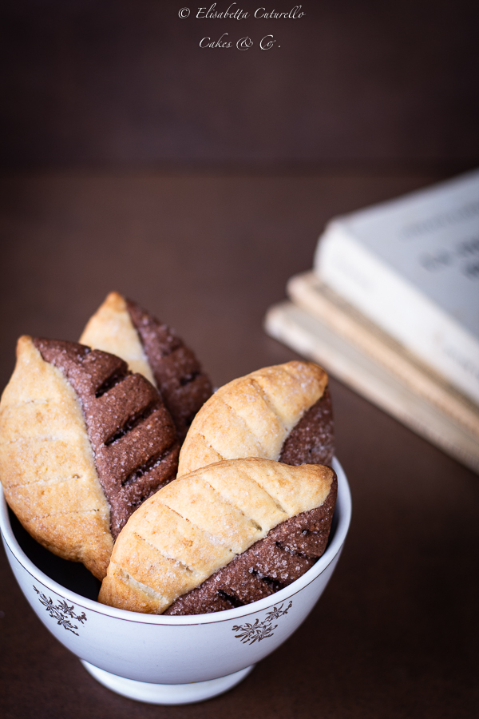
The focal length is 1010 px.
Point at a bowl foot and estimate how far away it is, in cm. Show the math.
Pixel: (166, 689)
Edges: (83, 665), (238, 683)
Apparent size = √((238 - 83)² + (683 - 665)²) = 156 px
Actual size ≈ 5.4 cm
Distance from the camera = focal length · actual size / apparent size = 1010 · 5.4 / 156 = 35.0 cm
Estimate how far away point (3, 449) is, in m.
0.32
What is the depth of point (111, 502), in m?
0.32
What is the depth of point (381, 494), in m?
0.45
